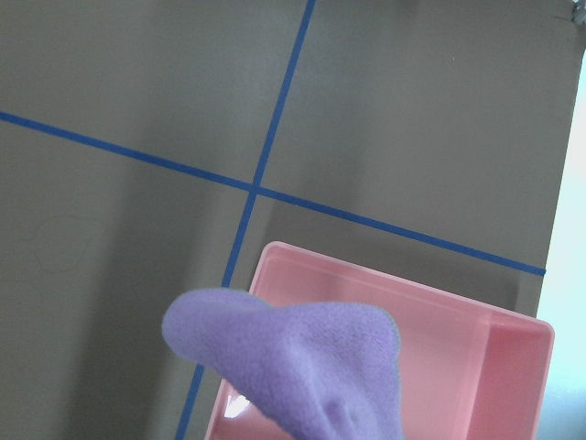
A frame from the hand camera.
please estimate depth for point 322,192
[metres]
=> Depth: 0.541 m.
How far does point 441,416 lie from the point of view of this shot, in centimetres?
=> Point 441,416 sits about 52.2 cm away.
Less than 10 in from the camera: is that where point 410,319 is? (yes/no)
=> No
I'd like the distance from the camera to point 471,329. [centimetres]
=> Point 471,329 sits about 53.9 cm away.
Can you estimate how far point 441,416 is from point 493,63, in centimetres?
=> approx 47.7 cm
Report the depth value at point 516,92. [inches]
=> Its depth is about 23.3 in.
